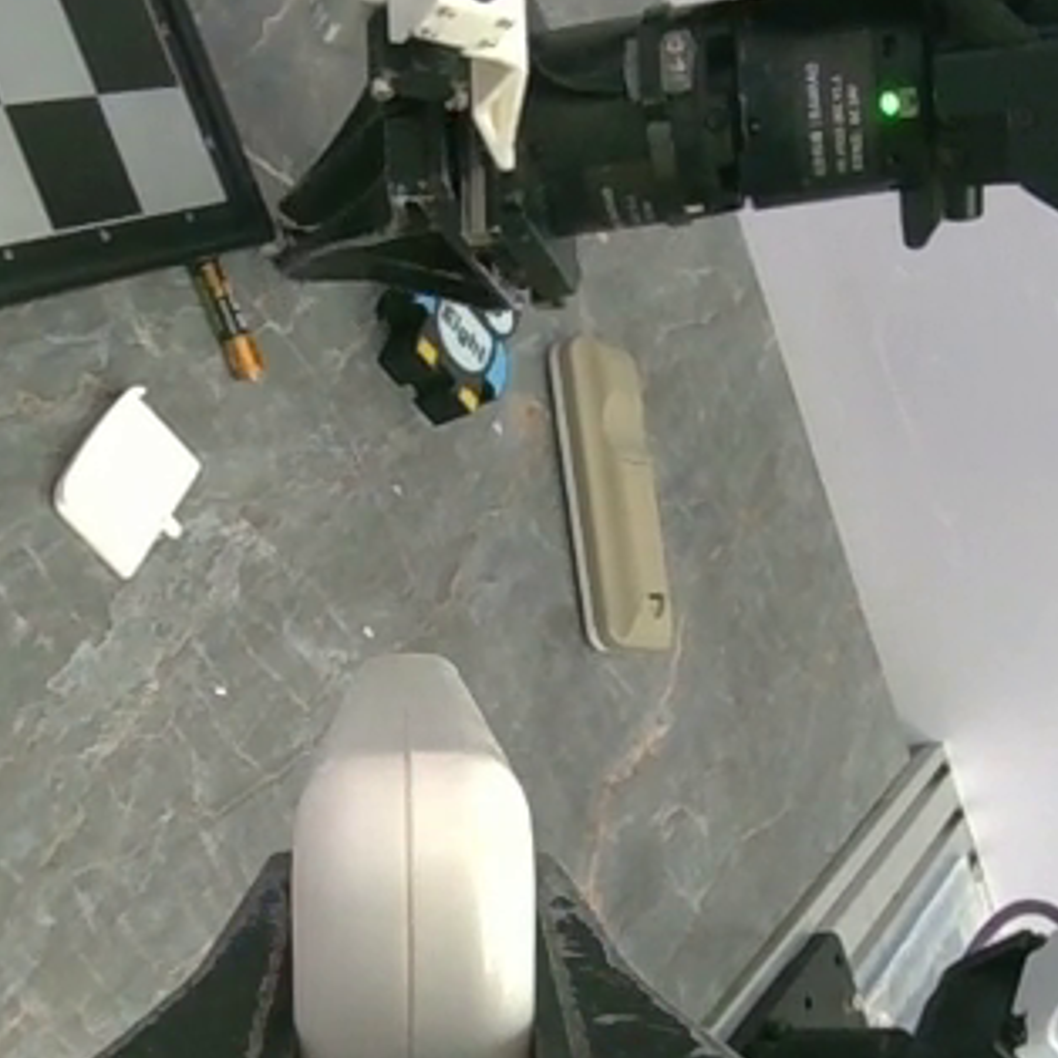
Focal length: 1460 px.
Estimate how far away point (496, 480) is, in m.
0.569
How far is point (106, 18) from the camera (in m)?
0.422
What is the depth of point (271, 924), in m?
0.120
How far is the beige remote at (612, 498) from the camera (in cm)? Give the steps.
Real size ~ 13.1 cm
Opposite edges: (591, 339), (632, 649)
Size in pixels = sqrt((632 - 591)**2 + (649 - 339)**2) = 313 px
Depth = focal length * real size / size in pixels = 1460 * 13.1 / 313 = 61.1 cm
